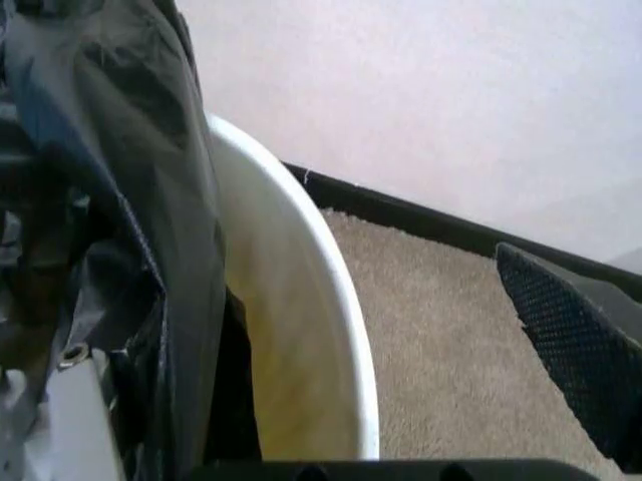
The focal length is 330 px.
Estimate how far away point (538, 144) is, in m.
0.419
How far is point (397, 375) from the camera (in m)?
0.460
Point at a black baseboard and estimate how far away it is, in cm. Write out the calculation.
Position in the image: (371, 205)
Endpoints: (459, 247), (467, 222)
Span in the image = √((467 - 459)² + (247 - 222)²) = 26 px
True span ≈ 4.3 cm
Depth = focal length · true span / span in the image = 330 · 4.3 / 26 = 54.6 cm
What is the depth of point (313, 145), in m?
0.463
